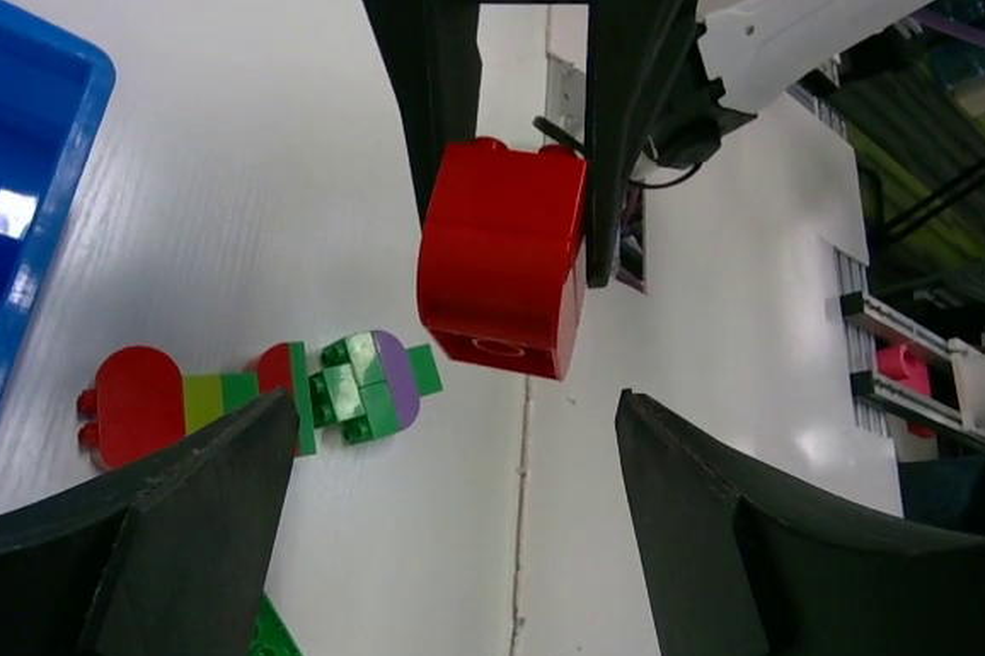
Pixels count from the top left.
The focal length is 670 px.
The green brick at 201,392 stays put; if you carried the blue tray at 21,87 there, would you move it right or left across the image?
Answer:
right
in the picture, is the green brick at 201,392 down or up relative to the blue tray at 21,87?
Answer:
down
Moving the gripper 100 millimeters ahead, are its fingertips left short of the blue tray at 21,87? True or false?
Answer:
true
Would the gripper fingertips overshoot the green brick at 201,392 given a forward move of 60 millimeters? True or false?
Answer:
false
